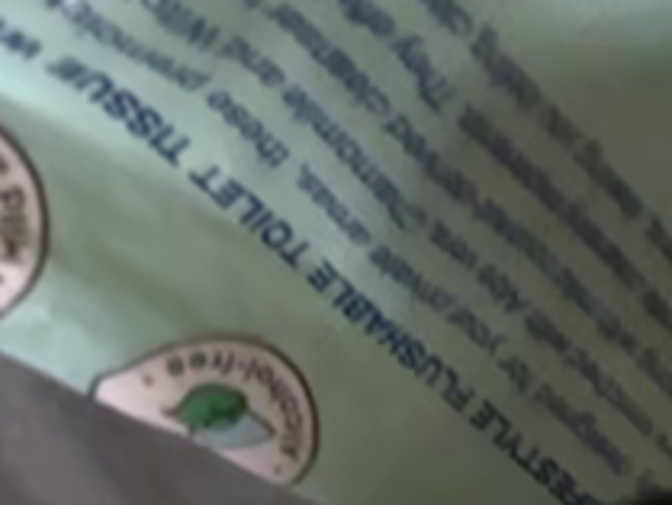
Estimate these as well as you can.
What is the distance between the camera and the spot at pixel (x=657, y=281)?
8.1 cm
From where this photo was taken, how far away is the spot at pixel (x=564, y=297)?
8.2 cm
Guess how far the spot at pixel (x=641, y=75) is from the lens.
7.6 cm
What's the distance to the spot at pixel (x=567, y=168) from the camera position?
7.8 cm
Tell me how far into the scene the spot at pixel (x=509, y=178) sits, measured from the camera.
7.8 cm
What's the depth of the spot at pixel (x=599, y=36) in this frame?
7.5 cm
